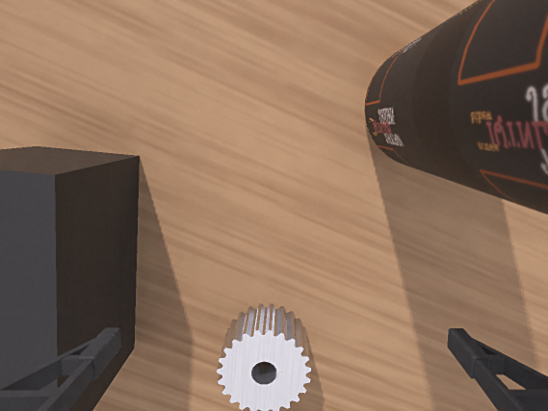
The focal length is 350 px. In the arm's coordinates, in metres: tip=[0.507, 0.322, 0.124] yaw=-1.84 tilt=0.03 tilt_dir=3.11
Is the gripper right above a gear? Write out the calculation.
Gear: at (265, 345)
Going straight down, the gripper lands at: (285, 267)
Offset right in the picture ≈ -0.007 m
Offset up in the picture ≈ -0.026 m
Picture right, in the arm's axes = (cos(yaw), sin(yaw)) = (cos(-1.84), sin(-1.84)) = (-0.266, -0.964)
Picture up, in the arm's axes = (-sin(yaw), cos(yaw)) = (0.964, -0.266)
Move = offset right · picture right + offset up · picture up = -0.007 · (-0.266, -0.964) + (-0.026) · (0.964, -0.266) = (-0.023, 0.014) m
New position = tip + move = (0.507, 0.322) + (-0.023, 0.014) = (0.484, 0.336) m
Distance to move = √((-0.023)² + 0.014²) = 0.027 m
Lined up (within 0.02 m)? 0.027 ≥ 0.02, so no
